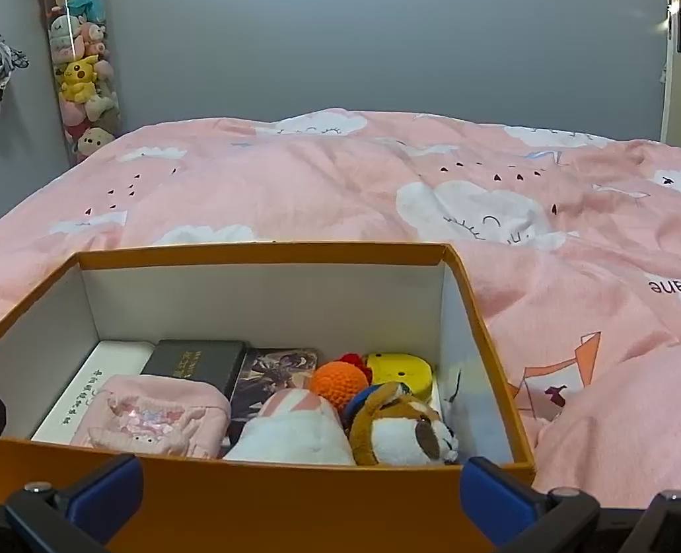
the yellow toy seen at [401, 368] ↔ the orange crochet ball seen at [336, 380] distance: 66 millimeters
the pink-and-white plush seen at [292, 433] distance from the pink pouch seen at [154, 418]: 87 millimeters
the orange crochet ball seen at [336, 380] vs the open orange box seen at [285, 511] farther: the orange crochet ball
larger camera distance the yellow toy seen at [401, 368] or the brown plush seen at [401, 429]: the yellow toy
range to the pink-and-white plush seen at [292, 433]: 239 millimeters
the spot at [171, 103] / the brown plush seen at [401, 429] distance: 1939 millimeters
